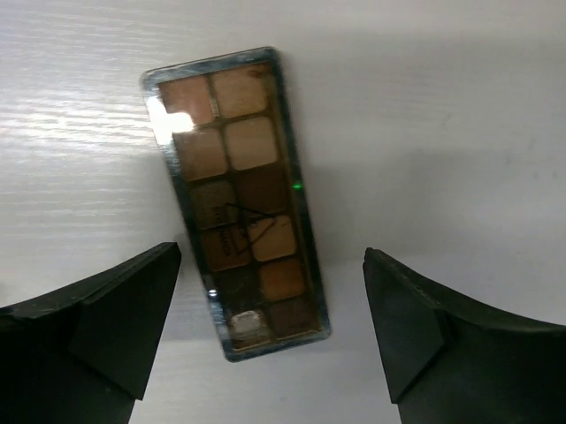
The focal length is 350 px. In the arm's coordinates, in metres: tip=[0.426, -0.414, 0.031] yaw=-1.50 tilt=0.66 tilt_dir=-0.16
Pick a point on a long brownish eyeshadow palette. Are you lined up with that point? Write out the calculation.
Long brownish eyeshadow palette: pixel (218, 112)
Spot straight below the gripper: (267, 250)
Error right in the picture ≈ -0.019 m
Error up in the picture ≈ 0.058 m
Picture right, in the arm's axes = (cos(yaw), sin(yaw)) = (cos(-1.50), sin(-1.50)) = (0.071, -0.997)
Picture up, in the arm's axes = (-sin(yaw), cos(yaw)) = (0.997, 0.071)
Move = error right × picture right + error up × picture up = -0.019 × (0.071, -0.997) + 0.058 × (0.997, 0.071) = (0.056, 0.023) m
Goal = tip + move = (0.426, -0.414) + (0.056, 0.023) = (0.482, -0.391) m
Distance to move = √(0.056² + 0.023²) = 0.061 m
Lined up (within 0.02 m)? 0.061 ≥ 0.02, so no
